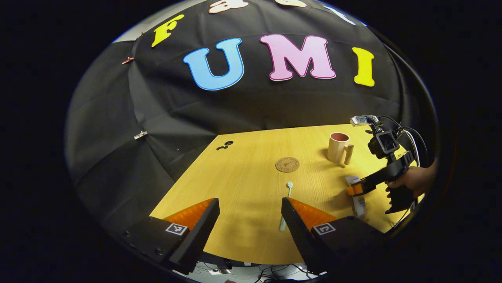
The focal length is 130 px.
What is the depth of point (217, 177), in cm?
46.3
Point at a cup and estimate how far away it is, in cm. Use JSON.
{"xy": [339, 147], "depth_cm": 35.6}
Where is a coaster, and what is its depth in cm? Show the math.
Position in the image: (287, 164)
Edges: (275, 164), (299, 164)
Span in the image = 299 - 275 = 24 px
Actual span ≈ 9.1 cm
Depth = focal length × actual span / span in the image = 130 × 9.1 / 24 = 49.3 cm
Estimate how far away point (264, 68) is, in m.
0.49
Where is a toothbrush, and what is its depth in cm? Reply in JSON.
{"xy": [290, 186], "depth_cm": 35.4}
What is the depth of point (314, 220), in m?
0.08
